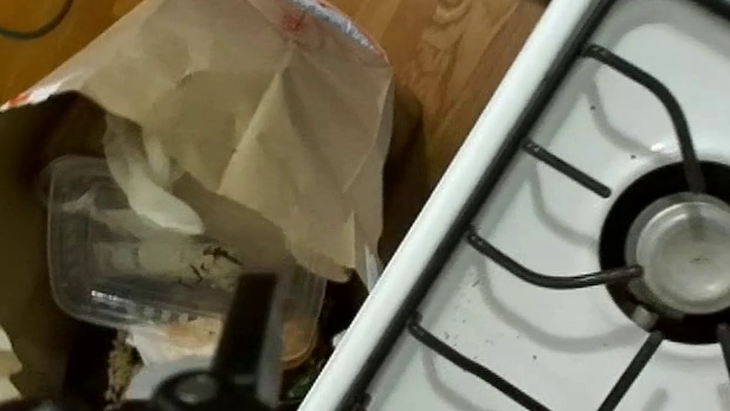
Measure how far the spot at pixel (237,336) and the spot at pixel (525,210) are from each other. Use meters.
around 0.384 m

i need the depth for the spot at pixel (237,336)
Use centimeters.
around 13.2 cm

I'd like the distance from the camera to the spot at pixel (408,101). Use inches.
around 57.0 in

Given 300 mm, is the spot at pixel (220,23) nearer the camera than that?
no

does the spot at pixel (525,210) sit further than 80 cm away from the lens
no

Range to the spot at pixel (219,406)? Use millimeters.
around 112 mm

